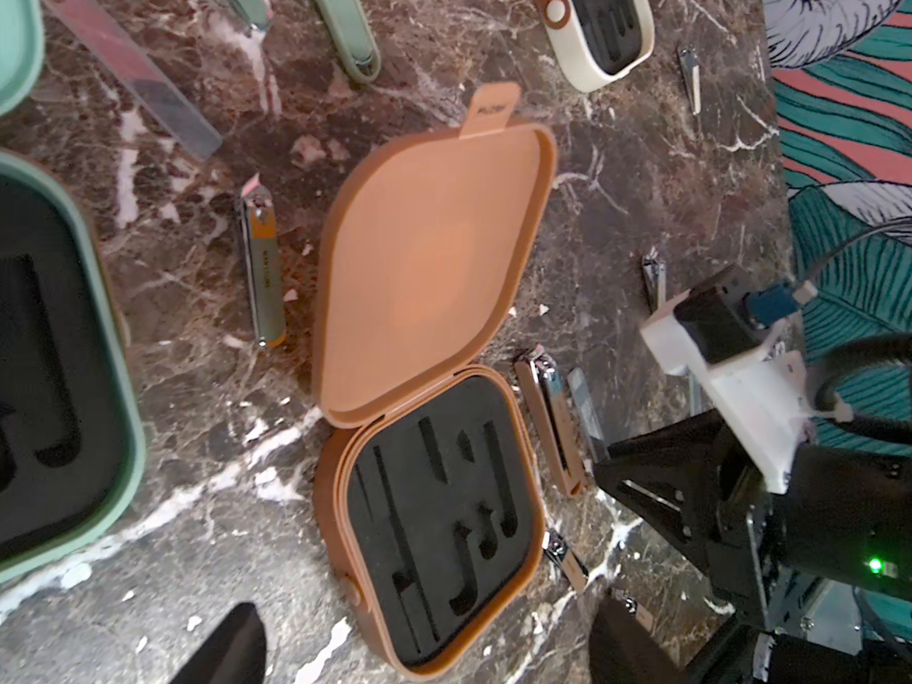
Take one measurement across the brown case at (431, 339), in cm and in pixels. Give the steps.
Real span ~ 20.5 cm
Edges: (420, 679), (439, 130)
Span in pixels = sqrt((439 - 420)**2 + (679 - 130)**2) = 549 px
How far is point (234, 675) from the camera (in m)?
0.081
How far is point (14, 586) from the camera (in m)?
0.152
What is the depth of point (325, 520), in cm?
20.7
